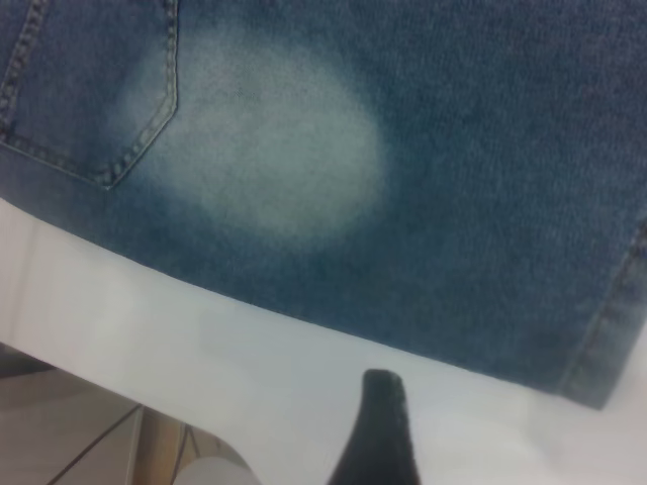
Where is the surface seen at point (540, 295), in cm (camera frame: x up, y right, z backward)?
(-2.0, 9.5, -26.5)

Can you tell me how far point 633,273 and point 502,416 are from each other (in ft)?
0.268

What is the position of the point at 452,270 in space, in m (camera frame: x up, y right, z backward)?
(-0.010, 0.061, -0.281)

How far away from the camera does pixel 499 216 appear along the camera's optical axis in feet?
0.896

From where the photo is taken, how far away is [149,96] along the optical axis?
34.8cm

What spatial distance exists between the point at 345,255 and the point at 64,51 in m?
0.212

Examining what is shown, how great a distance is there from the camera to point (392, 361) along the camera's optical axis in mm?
293

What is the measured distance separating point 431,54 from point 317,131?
0.065 metres

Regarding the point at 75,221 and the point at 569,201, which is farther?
the point at 75,221

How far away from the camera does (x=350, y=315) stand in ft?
0.990

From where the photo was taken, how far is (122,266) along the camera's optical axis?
36.6cm

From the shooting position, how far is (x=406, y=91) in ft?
0.951

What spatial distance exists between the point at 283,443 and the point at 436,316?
106 mm

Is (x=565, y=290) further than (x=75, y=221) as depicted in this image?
No

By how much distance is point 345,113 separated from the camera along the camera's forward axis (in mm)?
301

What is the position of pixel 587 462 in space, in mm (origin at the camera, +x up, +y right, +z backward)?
(-89, 112, -257)

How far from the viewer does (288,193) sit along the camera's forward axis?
0.315 metres

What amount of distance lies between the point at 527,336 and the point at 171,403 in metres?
0.197

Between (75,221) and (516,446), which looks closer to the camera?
(516,446)

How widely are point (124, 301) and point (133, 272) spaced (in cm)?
1.9

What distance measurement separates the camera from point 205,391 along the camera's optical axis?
0.339 meters
